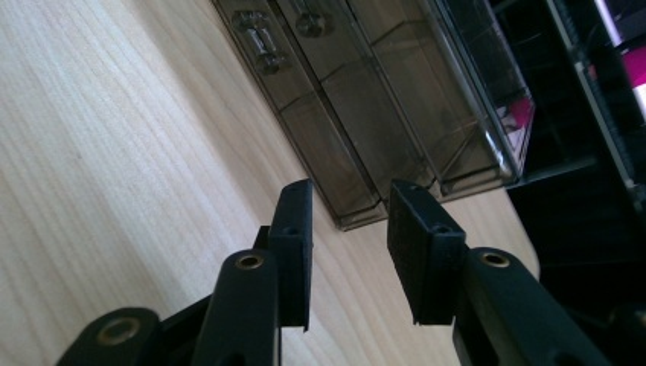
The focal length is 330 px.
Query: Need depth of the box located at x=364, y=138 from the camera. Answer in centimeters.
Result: 17.1 cm
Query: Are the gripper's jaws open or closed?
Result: The gripper's jaws are open, with a gap between them.
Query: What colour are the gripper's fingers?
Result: Black
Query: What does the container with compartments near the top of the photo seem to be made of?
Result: It seems to be made of see-through, smoky plastic.
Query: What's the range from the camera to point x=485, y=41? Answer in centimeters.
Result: 23.3 cm
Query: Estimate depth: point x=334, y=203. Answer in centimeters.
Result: 19.7 cm
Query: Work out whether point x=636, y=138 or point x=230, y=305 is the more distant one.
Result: point x=636, y=138
